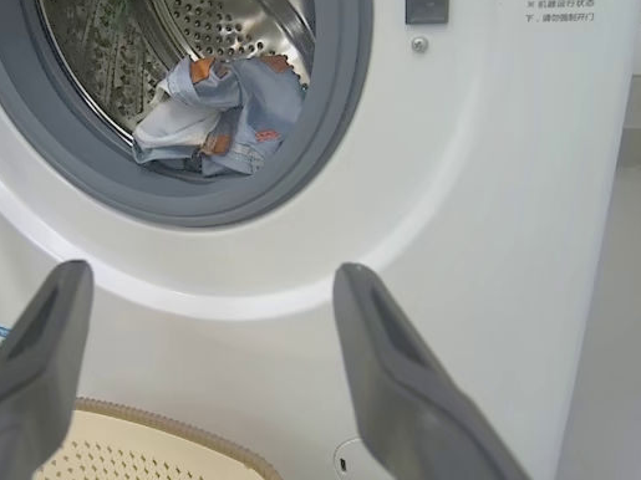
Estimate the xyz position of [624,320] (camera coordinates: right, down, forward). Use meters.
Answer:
(0.313, 0.081, 0.729)

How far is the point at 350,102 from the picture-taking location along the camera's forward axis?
14.24 inches

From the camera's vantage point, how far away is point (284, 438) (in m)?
0.527

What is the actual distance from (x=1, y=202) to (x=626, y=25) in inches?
18.39

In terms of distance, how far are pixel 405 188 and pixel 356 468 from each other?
0.247 metres

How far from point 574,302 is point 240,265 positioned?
0.719 ft

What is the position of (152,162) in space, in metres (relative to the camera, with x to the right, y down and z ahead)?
(-0.140, -0.065, 0.496)

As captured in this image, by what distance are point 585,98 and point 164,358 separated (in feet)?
1.252

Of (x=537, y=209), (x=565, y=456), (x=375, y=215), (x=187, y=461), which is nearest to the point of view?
(x=537, y=209)

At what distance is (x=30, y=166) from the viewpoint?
1.581 feet

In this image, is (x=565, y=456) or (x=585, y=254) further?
(x=565, y=456)

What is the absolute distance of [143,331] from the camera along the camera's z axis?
52.2cm

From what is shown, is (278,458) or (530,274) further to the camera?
(278,458)

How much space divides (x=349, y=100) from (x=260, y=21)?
1.152ft

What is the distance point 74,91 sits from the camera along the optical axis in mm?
488

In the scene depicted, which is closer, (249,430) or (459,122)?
(459,122)

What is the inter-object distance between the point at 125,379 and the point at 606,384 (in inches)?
17.98

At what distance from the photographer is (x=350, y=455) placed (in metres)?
0.504

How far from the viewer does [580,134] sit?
31.0 cm

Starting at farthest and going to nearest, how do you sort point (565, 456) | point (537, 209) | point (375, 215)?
point (565, 456) > point (375, 215) > point (537, 209)

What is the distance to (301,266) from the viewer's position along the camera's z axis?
1.458 feet

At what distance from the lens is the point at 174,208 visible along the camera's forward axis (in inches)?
18.22

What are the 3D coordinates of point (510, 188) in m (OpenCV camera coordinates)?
(0.095, -0.027, 0.336)
